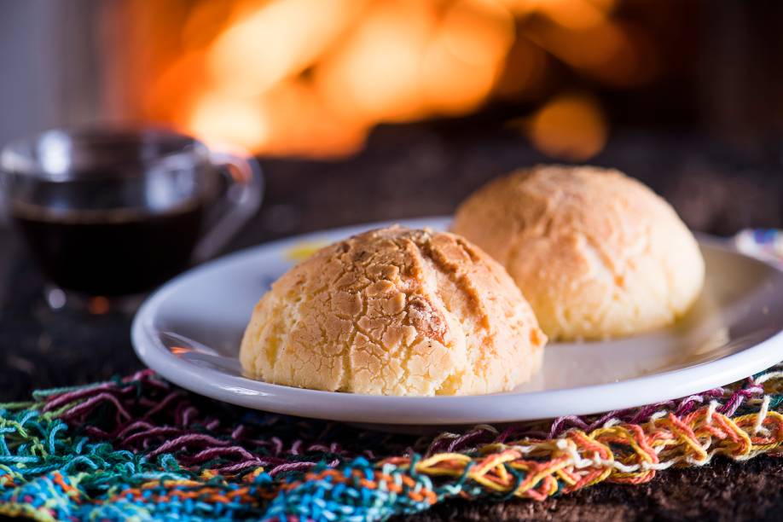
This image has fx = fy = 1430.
I need to know: is the point at x=8, y=82 nearer the camera than the dark coffee in cup at x=109, y=246 is? (Y/N)
N.
Estimate, in the real 3D scene, the distance from the dark coffee in cup at x=109, y=246 to the golden brown cheese bread at x=396, y=321. [cm] Just the number.
14.5
What's the range from the camera to the golden brown cheese bread at x=396, y=321 in cm? Just the number.
34.7
Could you figure out which of the point at x=461, y=374 and the glass cup handle is farther away?
glass cup handle
